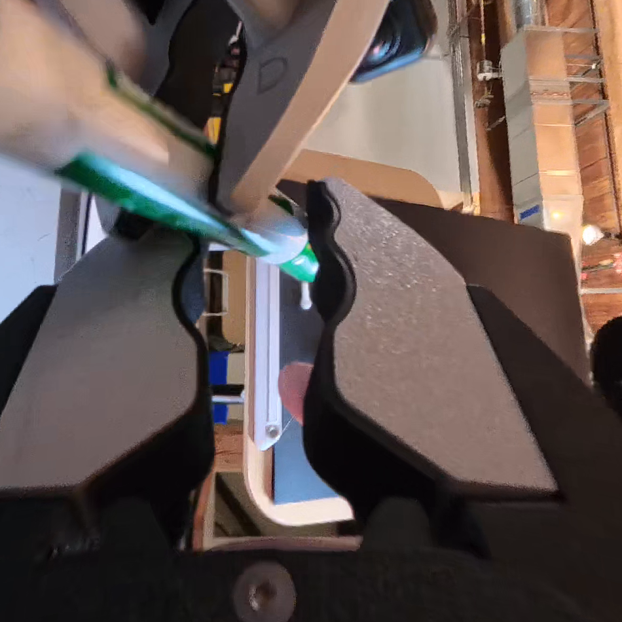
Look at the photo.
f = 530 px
How far from the camera would you say point (531, 181) is? Round it. Say it as you would aloud.
Answer: three hundred thirty-one centimetres
Find the distance between point (112, 217) and the camera. Round it. Say it as you would aloud.
Answer: ten centimetres
What distance separates point (510, 67) from point (71, 389)? Round it. Say it as you would aloud.
Answer: four hundred four centimetres
Compute the depth of point (590, 261) in camera coordinates. Round it. Say it as you would aloud.
Answer: three hundred ninety-one centimetres
Which one is more distant from the lens: point (510, 67) or point (71, 389)?
Answer: point (510, 67)
Using depth, how far is point (334, 38) from point (159, 388)? Round it. Say it as you would aloud.
Answer: seven centimetres
does point (159, 388) sit further than 10 centimetres away from the lens
(yes/no)
Answer: no
I need to know if point (334, 38) is closer than 4 centimetres to the camera. (yes/no)
Answer: no
